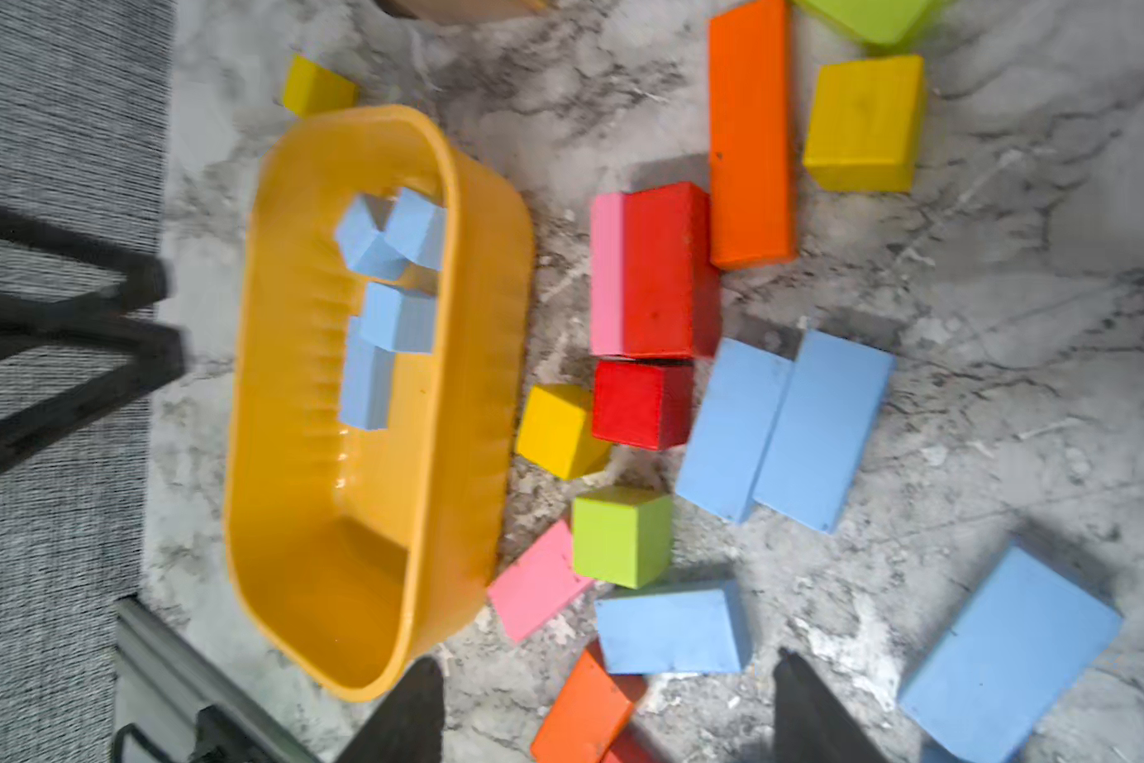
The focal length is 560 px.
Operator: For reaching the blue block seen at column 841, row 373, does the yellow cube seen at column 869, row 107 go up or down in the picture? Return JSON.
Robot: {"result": "down"}
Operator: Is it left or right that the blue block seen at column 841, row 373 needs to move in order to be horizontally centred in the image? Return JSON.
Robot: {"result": "left"}
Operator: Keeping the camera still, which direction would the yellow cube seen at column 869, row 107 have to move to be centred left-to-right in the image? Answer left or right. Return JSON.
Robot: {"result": "left"}
